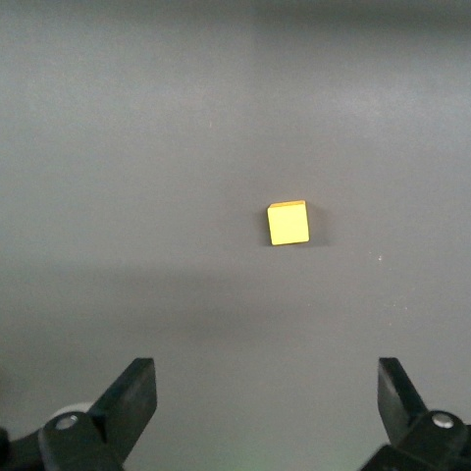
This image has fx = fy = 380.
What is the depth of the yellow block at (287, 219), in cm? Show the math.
Physical size ~ 5.4 cm
Edges: (286, 203), (290, 243)
Size in pixels = sqrt((290 - 286)**2 + (243 - 203)**2) = 40 px
Distance = focal length * physical size / size in pixels = 380 * 5.4 / 40 = 51.3 cm
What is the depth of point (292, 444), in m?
0.628
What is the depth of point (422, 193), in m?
0.539
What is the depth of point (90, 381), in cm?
62.3
